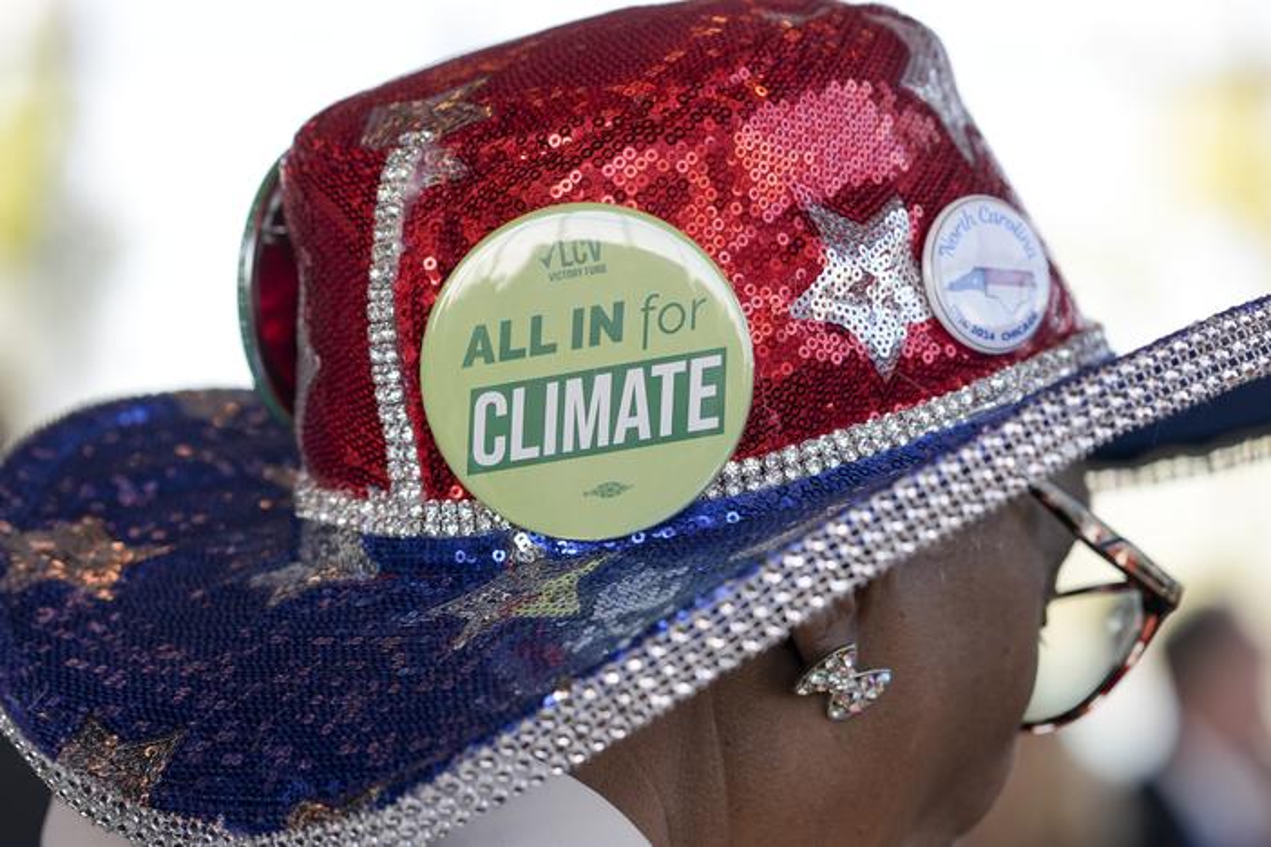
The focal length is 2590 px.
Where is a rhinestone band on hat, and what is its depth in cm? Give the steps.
Location: (730, 475)
Edges: (310, 518), (1107, 352)
Size in the image = √((1107 − 310)² + (518 − 352)²) = 814 px
True size ≈ 19.5 cm
Distance = focal length × true size ÷ size in the image = 2590 × 19.5 ÷ 814 = 62.0 cm
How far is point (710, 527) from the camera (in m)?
0.60
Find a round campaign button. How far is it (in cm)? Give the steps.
Location: (587, 370)
Edges: (569, 536), (605, 207)
Size in the image = √((605 − 569)² + (536 − 207)²) = 331 px
True size ≈ 7.7 cm
Distance = focal length × true size ÷ size in the image = 2590 × 7.7 ÷ 331 = 60.3 cm
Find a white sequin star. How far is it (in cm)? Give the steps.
Location: (868, 281)
Edges: (853, 221), (886, 379)
Size in the image = √((886 − 853)² + (379 − 221)²) = 161 px
True size ≈ 3.8 cm
Distance = focal length × true size ÷ size in the image = 2590 × 3.8 ÷ 161 = 61.1 cm
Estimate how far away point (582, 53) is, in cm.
62.9
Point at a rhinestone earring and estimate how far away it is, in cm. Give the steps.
Location: (844, 683)
Edges: (799, 681), (886, 686)
Size in the image = √((886 − 799)² + (686 − 681)²) = 87 px
True size ≈ 2.1 cm
Distance = focal length × true size ÷ size in the image = 2590 × 2.1 ÷ 87 = 62.5 cm
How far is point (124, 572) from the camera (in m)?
0.72
